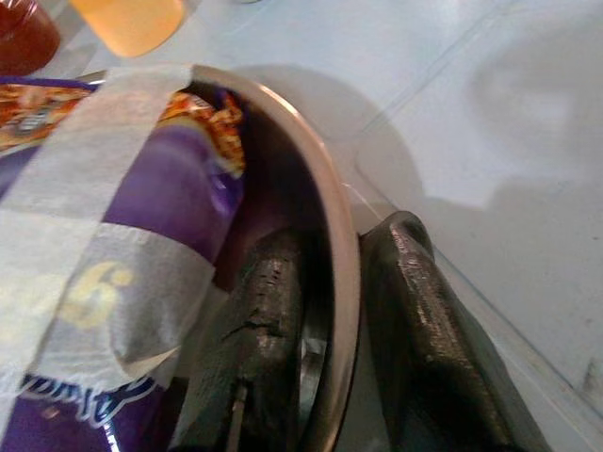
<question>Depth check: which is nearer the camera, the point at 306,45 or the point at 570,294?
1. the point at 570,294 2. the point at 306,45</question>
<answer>1.</answer>
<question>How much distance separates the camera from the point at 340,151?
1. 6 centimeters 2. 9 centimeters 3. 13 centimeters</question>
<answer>3.</answer>
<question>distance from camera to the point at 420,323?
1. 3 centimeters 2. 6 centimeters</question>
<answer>2.</answer>
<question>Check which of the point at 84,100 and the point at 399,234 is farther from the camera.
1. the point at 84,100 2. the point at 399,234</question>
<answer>1.</answer>
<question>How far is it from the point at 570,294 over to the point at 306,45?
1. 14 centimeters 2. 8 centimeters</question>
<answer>1.</answer>
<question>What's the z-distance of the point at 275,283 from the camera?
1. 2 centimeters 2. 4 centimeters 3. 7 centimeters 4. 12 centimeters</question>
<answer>3.</answer>
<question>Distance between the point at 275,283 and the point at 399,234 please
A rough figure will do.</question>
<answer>3 centimeters.</answer>
